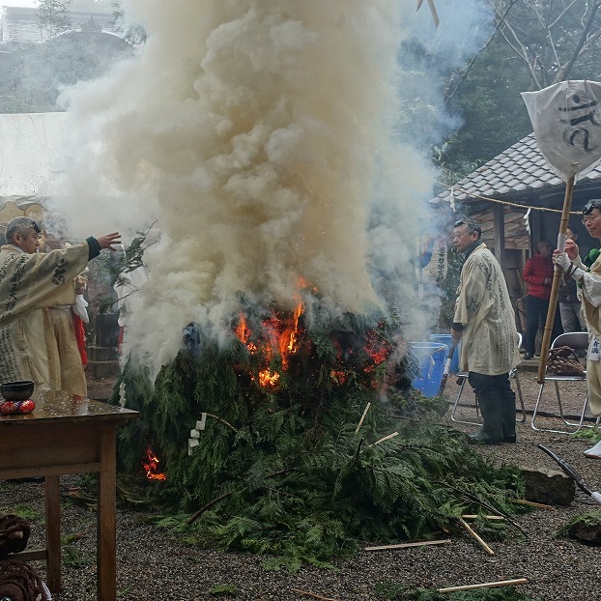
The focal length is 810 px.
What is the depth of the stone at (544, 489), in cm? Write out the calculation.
Endpoints: (522, 480), (576, 488)
True size ~ 36.5 cm
Apparent size = sqrt((576 - 522)**2 + (488 - 480)**2) = 55 px
Depth = focal length * true size / apparent size = 810 * 36.5 / 55 = 537.5 cm
